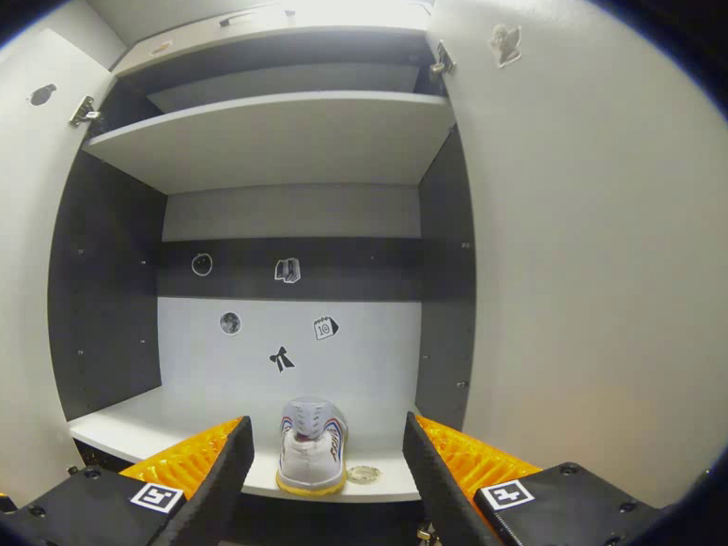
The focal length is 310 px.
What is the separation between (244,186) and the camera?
0.480 meters

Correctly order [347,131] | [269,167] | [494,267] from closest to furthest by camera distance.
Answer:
[494,267]
[347,131]
[269,167]

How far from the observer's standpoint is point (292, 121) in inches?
11.77

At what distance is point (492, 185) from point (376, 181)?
0.305 metres

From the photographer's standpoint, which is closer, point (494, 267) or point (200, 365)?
point (494, 267)

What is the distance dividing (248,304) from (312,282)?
0.115 meters

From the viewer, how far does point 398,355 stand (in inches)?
18.94

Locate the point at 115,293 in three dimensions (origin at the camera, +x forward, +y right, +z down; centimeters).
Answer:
(33.2, -36.8, 2.7)

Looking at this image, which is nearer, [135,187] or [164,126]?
[164,126]

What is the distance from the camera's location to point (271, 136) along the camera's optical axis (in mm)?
328

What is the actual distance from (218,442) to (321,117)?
34.5 cm

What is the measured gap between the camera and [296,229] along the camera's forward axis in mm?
486

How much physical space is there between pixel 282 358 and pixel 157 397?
0.798 feet

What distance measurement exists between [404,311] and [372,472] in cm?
29.3

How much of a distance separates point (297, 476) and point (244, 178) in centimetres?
47.2

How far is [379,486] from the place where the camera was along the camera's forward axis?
22.4 cm

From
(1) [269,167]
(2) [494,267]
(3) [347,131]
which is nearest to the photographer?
(2) [494,267]

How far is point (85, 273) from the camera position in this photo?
26.7 centimetres

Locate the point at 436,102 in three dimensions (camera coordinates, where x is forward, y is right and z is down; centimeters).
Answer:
(26.7, 8.3, -20.7)

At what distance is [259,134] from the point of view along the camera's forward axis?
319mm

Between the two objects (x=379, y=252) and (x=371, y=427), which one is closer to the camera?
(x=371, y=427)

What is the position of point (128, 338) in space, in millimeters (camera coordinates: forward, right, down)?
(356, -371, 112)

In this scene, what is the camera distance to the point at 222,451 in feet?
0.302
